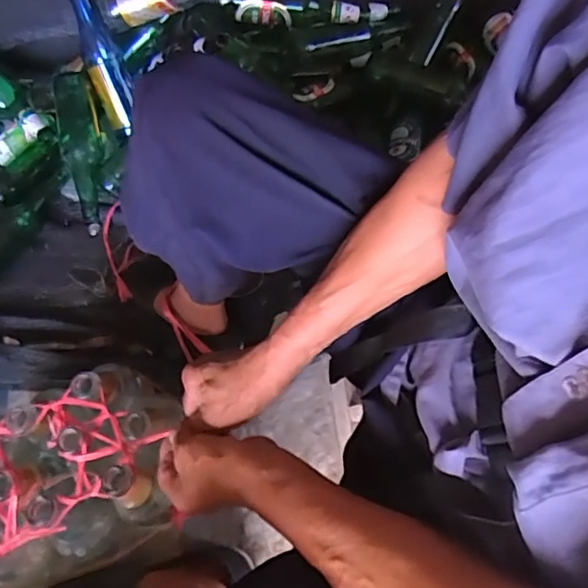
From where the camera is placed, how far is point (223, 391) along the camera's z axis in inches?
18.85

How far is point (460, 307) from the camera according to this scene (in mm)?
390

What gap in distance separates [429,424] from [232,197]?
0.235m

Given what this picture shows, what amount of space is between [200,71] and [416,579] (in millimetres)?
374

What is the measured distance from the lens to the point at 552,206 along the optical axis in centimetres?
25.6

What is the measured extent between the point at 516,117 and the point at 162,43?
30.13 inches

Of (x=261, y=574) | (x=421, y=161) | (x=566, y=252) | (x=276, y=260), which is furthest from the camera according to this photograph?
(x=276, y=260)

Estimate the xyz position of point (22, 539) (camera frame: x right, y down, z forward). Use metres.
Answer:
(-0.247, 0.218, 0.502)

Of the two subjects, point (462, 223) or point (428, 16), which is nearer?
point (462, 223)

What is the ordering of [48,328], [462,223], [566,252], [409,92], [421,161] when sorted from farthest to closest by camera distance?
1. [409,92]
2. [48,328]
3. [421,161]
4. [462,223]
5. [566,252]

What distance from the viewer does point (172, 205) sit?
1.555 ft

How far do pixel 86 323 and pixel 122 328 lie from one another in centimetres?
5.5

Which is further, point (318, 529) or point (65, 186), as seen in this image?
point (65, 186)

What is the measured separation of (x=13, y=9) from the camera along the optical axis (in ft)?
2.605

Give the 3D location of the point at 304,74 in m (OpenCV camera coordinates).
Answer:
(0.018, -0.389, 0.909)

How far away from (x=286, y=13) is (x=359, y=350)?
63.4 centimetres

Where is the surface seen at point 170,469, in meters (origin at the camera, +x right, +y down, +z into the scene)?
(-0.117, 0.159, 0.516)

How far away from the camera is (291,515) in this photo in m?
0.404

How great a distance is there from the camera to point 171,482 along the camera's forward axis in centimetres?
50.4

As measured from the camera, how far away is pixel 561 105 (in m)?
0.240

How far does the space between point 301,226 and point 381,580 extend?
25.8cm

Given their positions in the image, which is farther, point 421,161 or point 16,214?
point 16,214

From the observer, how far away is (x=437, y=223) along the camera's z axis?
0.377 meters
